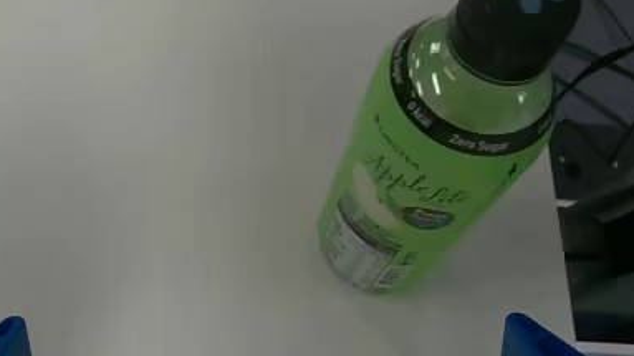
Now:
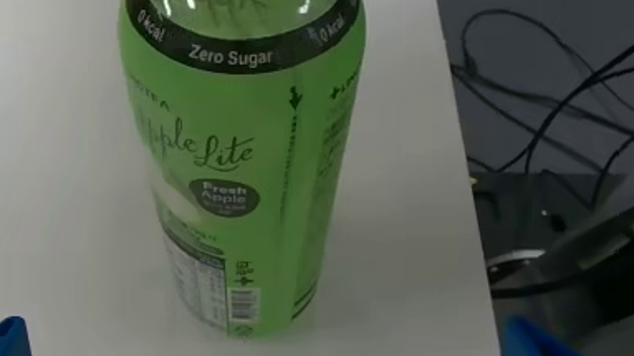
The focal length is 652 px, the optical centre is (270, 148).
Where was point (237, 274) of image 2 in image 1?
[402, 259]
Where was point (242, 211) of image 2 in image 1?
[436, 226]
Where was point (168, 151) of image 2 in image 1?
[396, 187]
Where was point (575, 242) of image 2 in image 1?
[599, 200]
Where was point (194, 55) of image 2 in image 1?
[453, 141]
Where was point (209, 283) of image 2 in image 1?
[373, 262]
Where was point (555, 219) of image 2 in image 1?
[572, 166]
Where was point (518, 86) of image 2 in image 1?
hidden
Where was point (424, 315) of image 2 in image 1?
[514, 283]
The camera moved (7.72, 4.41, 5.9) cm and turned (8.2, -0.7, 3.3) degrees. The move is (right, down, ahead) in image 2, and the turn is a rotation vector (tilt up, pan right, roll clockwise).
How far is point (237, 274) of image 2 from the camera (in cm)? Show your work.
Match in image 1: (402, 259)
Lens distortion: small
Corrected for the turn = (402, 259) rotated by (-8.2, 0.7, -3.3) degrees = (424, 350)
Disparity in x = 424 - 237 = 187 px
Pixels from centre = 424 - 270 = 154 px
Depth = (focal length * move right - pixels from centre * move ahead) / disparity = (652 * 7.72 - 154 * 5.9) / 187 = (5033.44 - 908.6) / 187 = 4124.84 / 187 = 22.1 cm
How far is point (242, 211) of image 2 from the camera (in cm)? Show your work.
Match in image 1: (436, 226)
Lens distortion: small
Corrected for the turn = (436, 226) rotated by (-8.2, 0.7, -3.3) degrees = (456, 313)
Disparity in x = 456 - 242 = 214 px
Pixels from centre = 456 - 270 = 186 px
Depth = (focal length * move right - pixels from centre * move ahead) / disparity = (652 * 7.72 - 186 * 5.9) / 214 = (5033.44 - 1097.4) / 214 = 3936.04 / 214 = 18.4 cm
